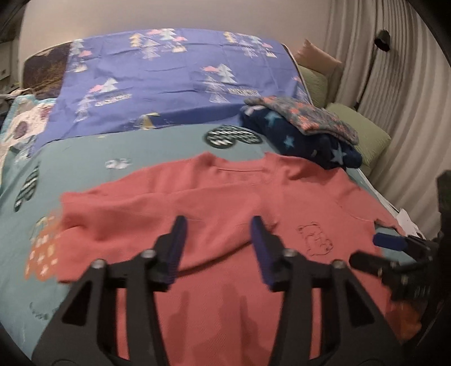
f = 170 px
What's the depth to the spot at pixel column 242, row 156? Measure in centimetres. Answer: 33 cm
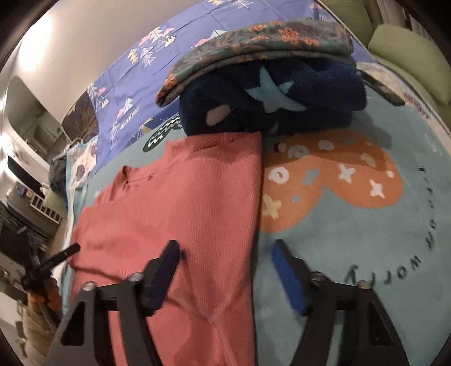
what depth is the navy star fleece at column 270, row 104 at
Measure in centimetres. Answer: 13 cm
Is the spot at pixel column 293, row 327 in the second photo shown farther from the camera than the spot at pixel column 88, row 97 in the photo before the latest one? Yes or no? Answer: no
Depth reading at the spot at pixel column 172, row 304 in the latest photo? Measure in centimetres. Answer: 12 cm
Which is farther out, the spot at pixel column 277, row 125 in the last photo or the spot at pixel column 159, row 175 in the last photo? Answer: the spot at pixel column 159, row 175 in the last photo
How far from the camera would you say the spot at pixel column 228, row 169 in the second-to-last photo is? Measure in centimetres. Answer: 28 cm
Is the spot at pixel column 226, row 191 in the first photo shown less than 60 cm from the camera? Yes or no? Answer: yes
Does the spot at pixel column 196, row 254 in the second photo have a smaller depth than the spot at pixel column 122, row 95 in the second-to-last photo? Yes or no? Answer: yes
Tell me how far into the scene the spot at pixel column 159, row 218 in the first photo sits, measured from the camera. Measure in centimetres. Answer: 19 cm
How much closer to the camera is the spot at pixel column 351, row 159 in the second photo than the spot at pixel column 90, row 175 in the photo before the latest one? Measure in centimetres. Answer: 12 cm
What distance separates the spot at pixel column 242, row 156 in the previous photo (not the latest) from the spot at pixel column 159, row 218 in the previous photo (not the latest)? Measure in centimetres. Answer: 20 cm
